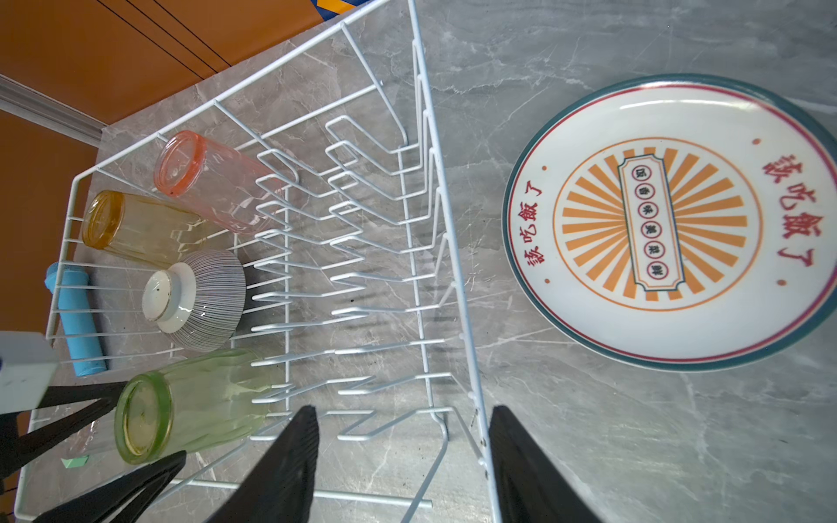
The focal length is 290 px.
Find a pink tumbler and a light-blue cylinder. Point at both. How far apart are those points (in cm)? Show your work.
Pink tumbler: at (205, 173), depth ≈ 27.4 cm
Light-blue cylinder: at (85, 347), depth ≈ 44.7 cm
Gap across the image ≈ 36.7 cm
Depth gap = 44.7 - 27.4 = 17.3 cm
Distance = √(gap across the image² + depth gap²) = √(36.7² + 17.3²) = 40.6 cm
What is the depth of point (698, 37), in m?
0.233
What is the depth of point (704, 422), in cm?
19.0
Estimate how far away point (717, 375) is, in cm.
19.2
